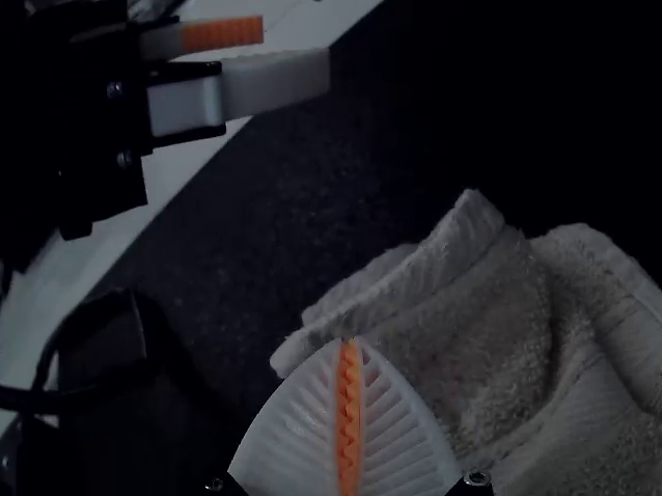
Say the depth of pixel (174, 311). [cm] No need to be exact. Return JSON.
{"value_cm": 35}
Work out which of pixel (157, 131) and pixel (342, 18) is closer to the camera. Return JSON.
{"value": "pixel (157, 131)"}
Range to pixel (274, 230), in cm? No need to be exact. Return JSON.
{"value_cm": 33}
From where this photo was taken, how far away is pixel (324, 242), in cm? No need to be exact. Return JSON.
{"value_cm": 29}
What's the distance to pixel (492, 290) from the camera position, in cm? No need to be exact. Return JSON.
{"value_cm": 15}
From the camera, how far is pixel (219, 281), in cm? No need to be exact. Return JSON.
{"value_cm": 34}
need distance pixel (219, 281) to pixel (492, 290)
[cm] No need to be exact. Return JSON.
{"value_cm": 21}
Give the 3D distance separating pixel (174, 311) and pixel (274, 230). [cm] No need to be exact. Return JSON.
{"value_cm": 9}
